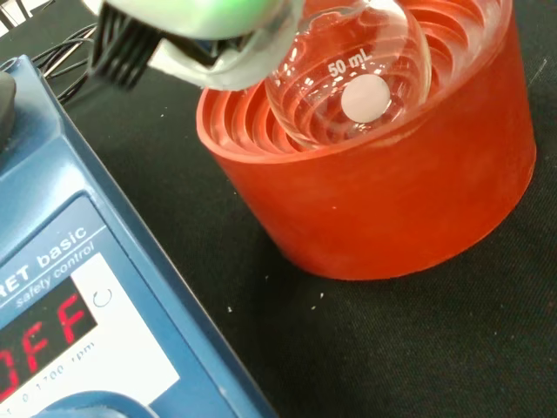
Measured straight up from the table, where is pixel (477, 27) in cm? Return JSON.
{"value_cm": 4.2}
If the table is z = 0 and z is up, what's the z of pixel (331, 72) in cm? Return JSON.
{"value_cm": 4.9}
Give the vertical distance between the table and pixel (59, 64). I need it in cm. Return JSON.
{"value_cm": 0.0}
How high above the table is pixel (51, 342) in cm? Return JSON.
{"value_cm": 4.8}
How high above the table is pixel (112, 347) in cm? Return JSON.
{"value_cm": 4.5}
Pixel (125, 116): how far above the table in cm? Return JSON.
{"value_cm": 0.0}
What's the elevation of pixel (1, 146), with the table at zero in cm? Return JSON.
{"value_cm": 5.9}
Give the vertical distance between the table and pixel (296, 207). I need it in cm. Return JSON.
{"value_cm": 3.3}
